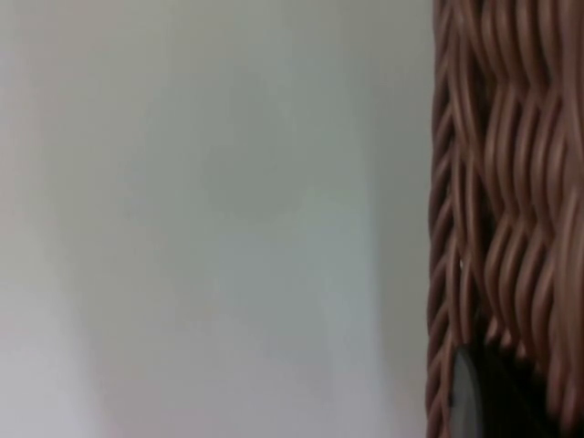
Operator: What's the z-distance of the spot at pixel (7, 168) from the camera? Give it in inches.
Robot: Around 8.1 inches
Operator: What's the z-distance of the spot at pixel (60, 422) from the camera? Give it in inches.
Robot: Around 8.6 inches
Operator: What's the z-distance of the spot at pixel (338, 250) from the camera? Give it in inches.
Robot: Around 10.3 inches
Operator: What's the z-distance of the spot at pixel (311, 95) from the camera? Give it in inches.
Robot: Around 9.9 inches
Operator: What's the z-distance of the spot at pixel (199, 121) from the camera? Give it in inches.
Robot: Around 9.1 inches
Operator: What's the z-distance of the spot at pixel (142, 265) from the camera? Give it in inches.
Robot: Around 8.9 inches
